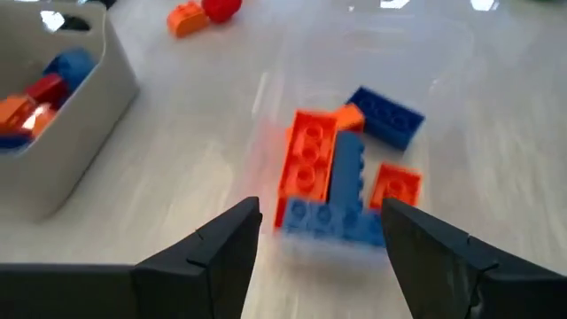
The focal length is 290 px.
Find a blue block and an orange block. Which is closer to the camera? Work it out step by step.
Blue block: at (392, 122), depth ≈ 23.8 cm
Orange block: at (399, 181), depth ≈ 20.8 cm
Depths: 20.8 < 23.8
Closer to the camera: orange block
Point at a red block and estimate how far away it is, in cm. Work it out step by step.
Location: (306, 172)
Edges: (283, 167), (329, 175)
Apparent size = √((329 − 283)² + (175 − 167)²) = 47 px
True size ≈ 3.2 cm
Distance = focal length × true size / apparent size = 290 × 3.2 / 47 = 19.7 cm
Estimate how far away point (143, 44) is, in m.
0.37
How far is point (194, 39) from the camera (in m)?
0.37
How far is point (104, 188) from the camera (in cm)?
25.3
